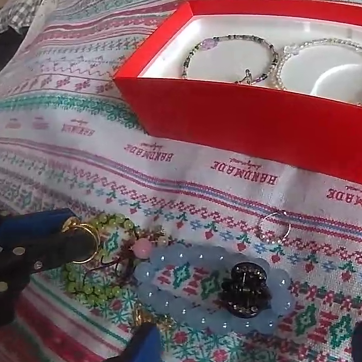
the red box near column 282, row 133 depth (from camera): 15.3cm
the red box near column 282, row 133 to the surface at column 331, row 174 dist: 3.7cm
larger camera distance the surface at column 236, row 206 or the surface at column 350, row 167: the surface at column 236, row 206
nearer to lens (the surface at column 51, row 144 / the surface at column 331, row 174): the surface at column 331, row 174
the surface at column 322, row 115 depth (from camera): 12.6cm
the surface at column 88, row 110 camera range: 25.4cm
range to the surface at column 357, row 3: 21.6cm
